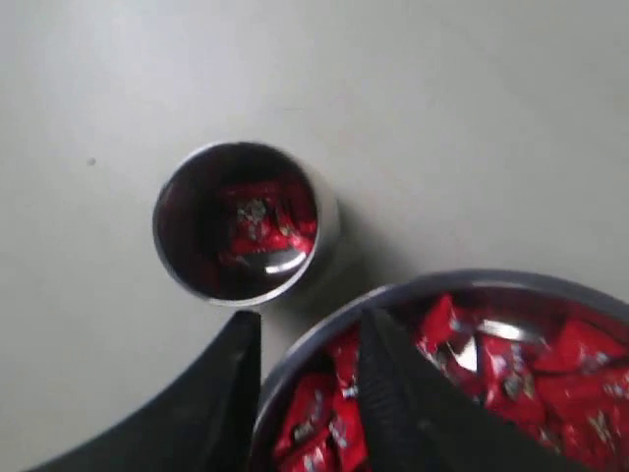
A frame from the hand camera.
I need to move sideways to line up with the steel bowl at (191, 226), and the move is 5.0 cm to the left.
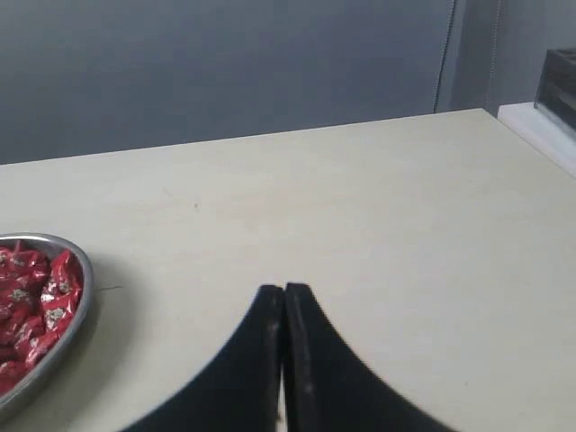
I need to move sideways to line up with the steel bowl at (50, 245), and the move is 22.7 cm to the left.
